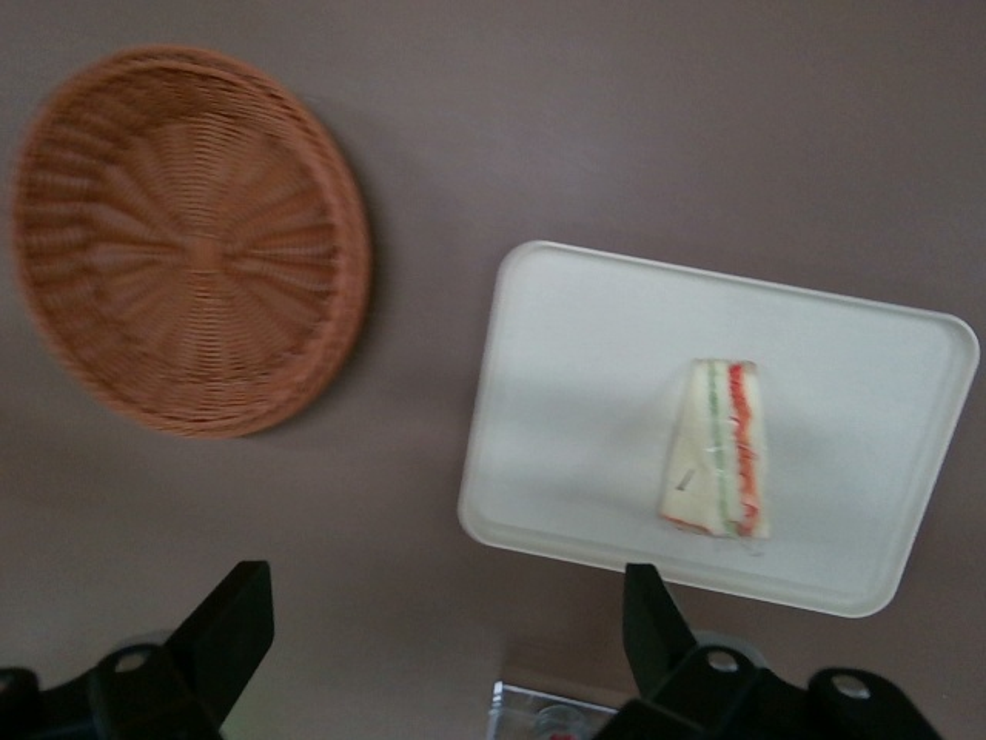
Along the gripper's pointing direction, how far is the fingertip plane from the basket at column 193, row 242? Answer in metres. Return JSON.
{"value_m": 0.352}
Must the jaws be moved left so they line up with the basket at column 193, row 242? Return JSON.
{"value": true}
